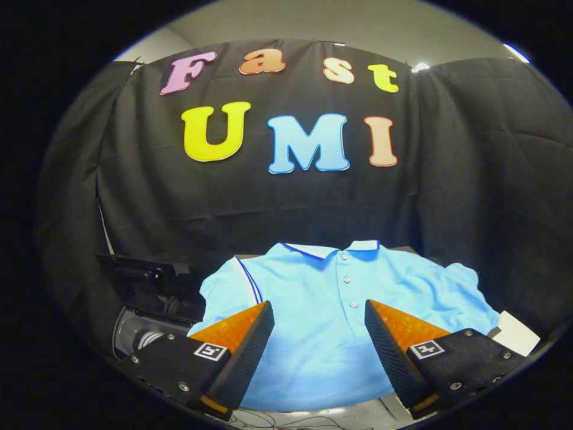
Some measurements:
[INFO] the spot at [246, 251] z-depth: 0.903 m.
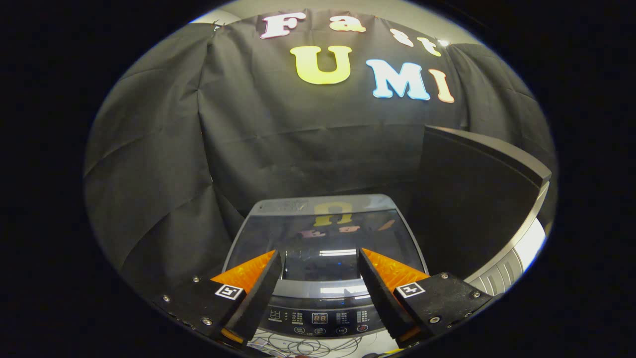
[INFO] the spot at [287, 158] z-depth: 0.579 m.
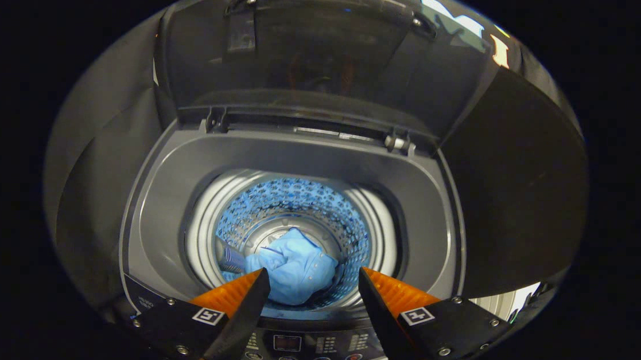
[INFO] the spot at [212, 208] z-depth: 0.225 m.
